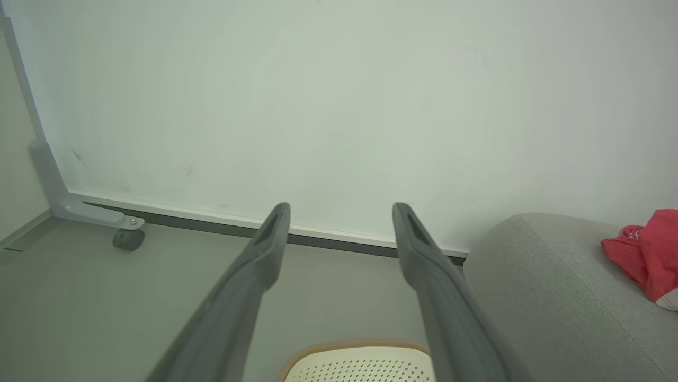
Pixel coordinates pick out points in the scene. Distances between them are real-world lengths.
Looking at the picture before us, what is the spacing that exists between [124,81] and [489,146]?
83.5cm

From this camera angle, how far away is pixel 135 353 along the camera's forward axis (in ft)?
1.477

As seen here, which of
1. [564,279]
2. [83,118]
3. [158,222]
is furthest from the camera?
[158,222]

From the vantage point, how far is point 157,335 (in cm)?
48.6

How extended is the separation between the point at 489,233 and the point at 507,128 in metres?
0.259

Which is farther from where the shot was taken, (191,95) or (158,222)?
(158,222)

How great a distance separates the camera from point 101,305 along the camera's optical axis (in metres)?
0.498

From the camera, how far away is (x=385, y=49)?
50.2 cm

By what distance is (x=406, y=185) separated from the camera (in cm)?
68.0

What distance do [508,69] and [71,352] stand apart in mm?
1014

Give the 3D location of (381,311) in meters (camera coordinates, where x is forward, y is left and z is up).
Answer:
(0.667, -0.109, -0.285)

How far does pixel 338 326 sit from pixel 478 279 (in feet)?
1.176

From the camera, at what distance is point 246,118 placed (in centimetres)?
56.3

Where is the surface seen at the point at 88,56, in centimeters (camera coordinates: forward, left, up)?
(47.5, 50.3, 29.3)

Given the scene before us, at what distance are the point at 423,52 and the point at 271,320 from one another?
2.173 ft

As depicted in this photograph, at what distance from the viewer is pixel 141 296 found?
21.13 inches

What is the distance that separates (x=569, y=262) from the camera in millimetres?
466

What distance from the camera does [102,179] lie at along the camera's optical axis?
0.623 metres

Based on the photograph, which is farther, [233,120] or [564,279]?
[233,120]

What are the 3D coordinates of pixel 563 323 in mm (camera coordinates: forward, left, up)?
(424, -388, -210)

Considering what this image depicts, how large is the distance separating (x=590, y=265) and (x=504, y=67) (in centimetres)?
42.6

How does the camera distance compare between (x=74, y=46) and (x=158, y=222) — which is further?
(x=158, y=222)

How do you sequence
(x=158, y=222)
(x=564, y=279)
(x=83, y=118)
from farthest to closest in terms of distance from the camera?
(x=158, y=222), (x=83, y=118), (x=564, y=279)
